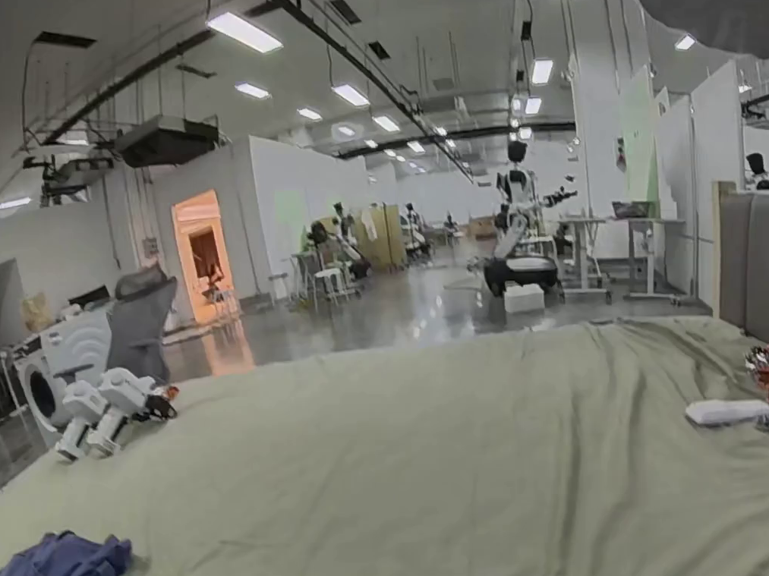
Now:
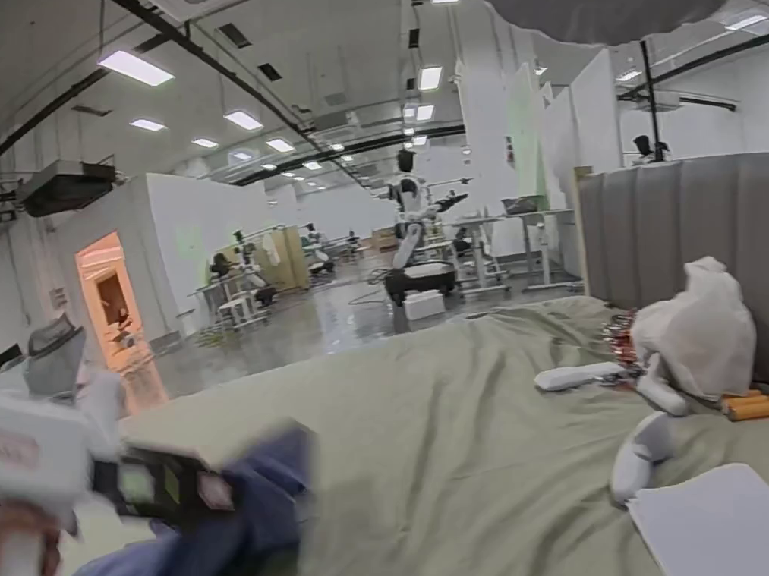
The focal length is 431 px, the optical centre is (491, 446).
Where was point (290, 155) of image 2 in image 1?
[395, 134]
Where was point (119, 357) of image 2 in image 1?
[207, 311]
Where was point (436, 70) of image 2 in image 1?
[548, 65]
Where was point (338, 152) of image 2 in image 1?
[443, 137]
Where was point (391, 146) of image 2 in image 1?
[496, 135]
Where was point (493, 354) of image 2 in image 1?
[631, 371]
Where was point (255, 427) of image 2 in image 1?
[363, 416]
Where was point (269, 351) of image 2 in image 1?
[359, 325]
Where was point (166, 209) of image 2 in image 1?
[267, 173]
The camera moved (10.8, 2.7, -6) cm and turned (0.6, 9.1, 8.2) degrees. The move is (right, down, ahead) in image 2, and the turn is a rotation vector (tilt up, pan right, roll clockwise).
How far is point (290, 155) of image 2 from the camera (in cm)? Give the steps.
Same point in image 1: (395, 134)
Lens distortion: too large to triangulate
Estimated depth ≈ 595.1 cm
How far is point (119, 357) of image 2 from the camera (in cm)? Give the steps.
Same point in image 1: (207, 311)
Lens distortion: too large to triangulate
Estimated depth ≈ 502.3 cm
